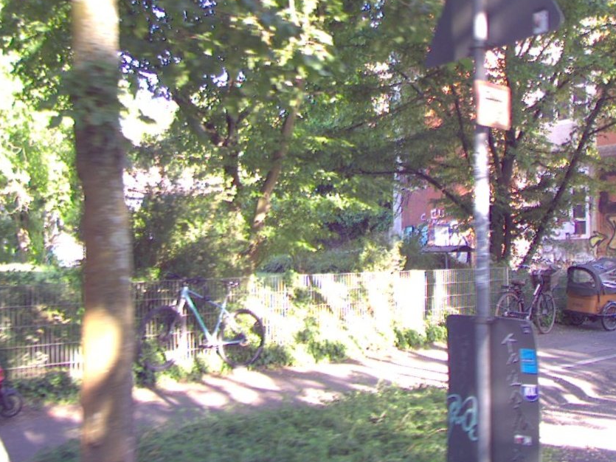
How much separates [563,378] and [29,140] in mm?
29132

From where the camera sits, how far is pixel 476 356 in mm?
10284

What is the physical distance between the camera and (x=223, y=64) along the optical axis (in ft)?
13.5

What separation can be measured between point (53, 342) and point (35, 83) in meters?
7.56

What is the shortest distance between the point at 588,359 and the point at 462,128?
20.1ft

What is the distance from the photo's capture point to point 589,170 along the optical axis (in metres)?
19.1

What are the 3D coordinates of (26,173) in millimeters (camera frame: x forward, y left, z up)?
(29341, 11597, 2291)

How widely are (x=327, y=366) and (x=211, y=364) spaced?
1566 mm

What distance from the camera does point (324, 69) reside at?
3.59 meters

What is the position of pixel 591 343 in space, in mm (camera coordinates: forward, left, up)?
(11703, -4351, -1686)

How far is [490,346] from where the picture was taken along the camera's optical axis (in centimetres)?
1123

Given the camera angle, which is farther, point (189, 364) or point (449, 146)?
point (449, 146)

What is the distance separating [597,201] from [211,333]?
13643 mm

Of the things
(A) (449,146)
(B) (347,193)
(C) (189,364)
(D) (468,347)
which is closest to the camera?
(C) (189,364)

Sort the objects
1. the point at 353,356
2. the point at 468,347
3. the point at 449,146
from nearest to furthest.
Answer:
the point at 353,356 < the point at 468,347 < the point at 449,146

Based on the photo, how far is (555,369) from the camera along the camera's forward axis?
31.2 ft

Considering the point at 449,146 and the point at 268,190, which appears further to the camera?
the point at 449,146

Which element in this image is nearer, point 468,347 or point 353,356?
point 353,356

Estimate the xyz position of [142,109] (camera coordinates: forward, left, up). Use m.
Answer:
(3.11, 0.71, 0.50)

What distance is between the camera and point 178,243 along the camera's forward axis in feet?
31.6

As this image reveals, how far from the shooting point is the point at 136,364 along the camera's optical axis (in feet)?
26.2

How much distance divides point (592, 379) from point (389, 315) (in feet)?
11.1

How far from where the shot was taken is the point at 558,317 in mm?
12991
